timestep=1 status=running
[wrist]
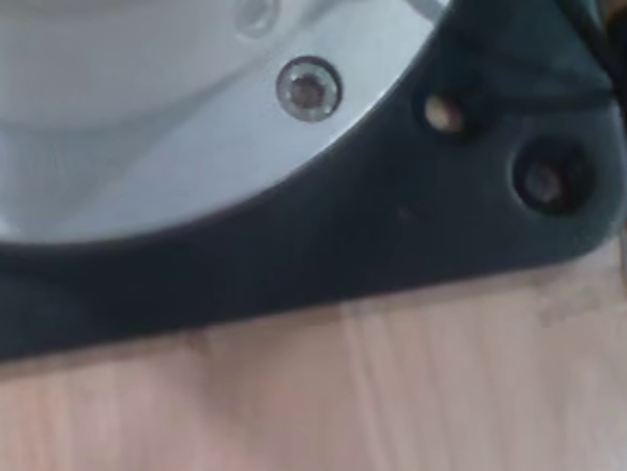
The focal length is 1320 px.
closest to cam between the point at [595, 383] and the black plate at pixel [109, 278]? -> the black plate at pixel [109, 278]
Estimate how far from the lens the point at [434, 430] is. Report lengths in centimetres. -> 18.4 centimeters
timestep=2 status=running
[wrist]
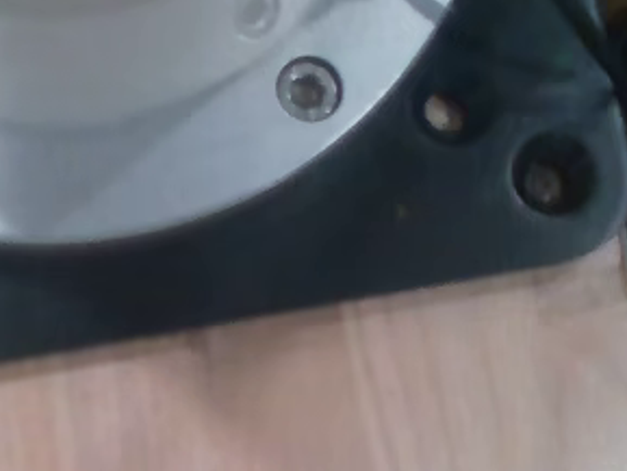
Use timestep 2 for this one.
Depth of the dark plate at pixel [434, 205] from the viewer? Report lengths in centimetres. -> 18.5 centimeters
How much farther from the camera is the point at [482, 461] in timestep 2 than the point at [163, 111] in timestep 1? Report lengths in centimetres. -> 5.1 centimeters
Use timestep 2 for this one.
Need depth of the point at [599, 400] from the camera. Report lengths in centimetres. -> 18.8 centimeters
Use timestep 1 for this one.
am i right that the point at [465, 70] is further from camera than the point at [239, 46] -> yes
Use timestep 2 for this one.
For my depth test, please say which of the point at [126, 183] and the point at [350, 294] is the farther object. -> the point at [350, 294]
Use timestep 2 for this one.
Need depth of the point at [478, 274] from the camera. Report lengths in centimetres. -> 18.4 centimeters
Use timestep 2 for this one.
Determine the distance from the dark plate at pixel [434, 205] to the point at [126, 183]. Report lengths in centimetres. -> 4.9 centimeters
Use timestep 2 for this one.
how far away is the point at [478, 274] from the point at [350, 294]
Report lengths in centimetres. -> 1.8 centimeters
